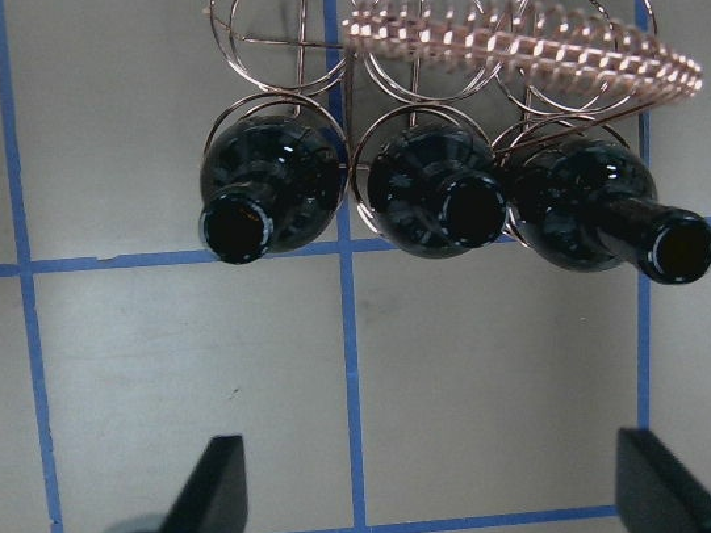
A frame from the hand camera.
claw tip to the bottle at pixel (581, 194) distance = 17.8 cm
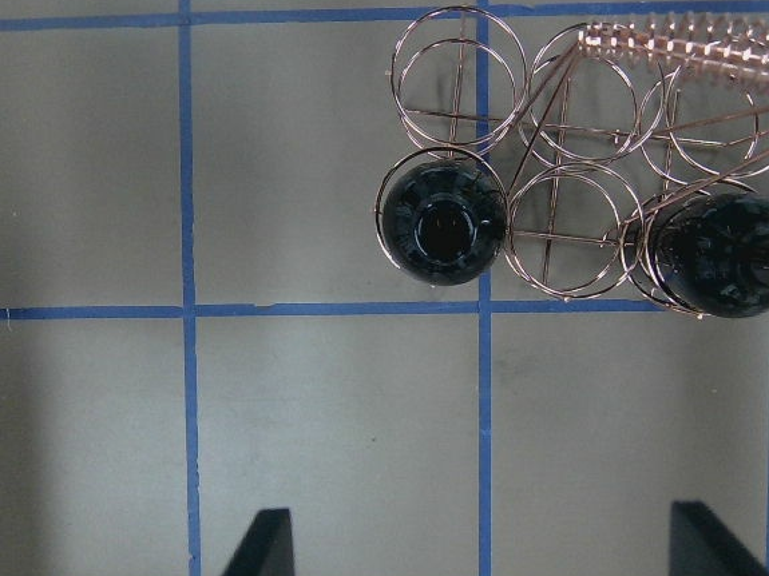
claw tip to the bottle at pixel (732, 253) distance = 23.3 cm
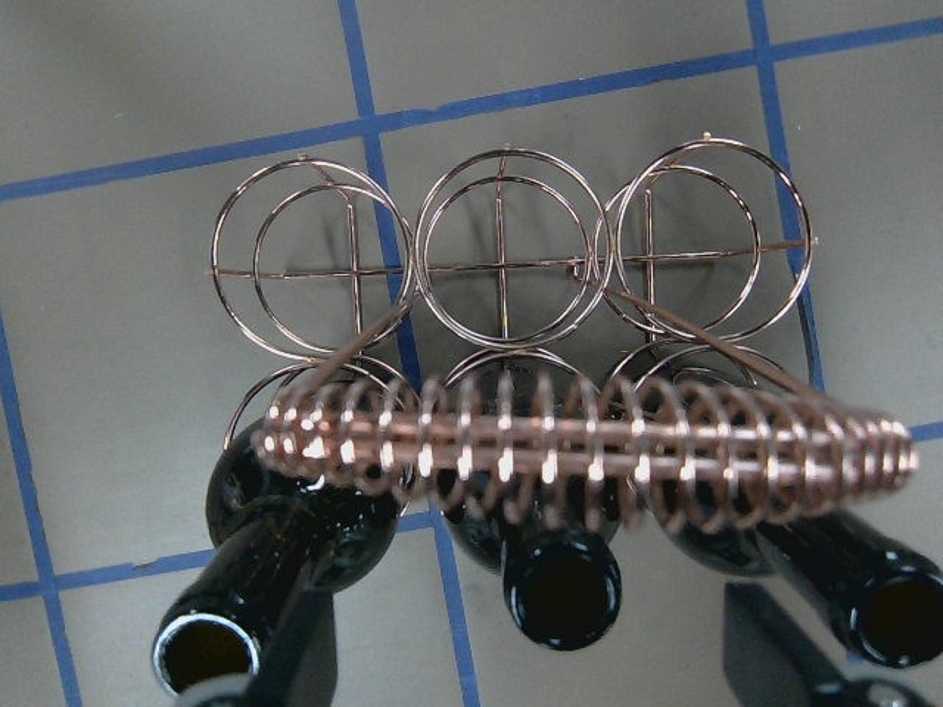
claw tip to the bottle at pixel (286, 533) distance = 7.7 cm
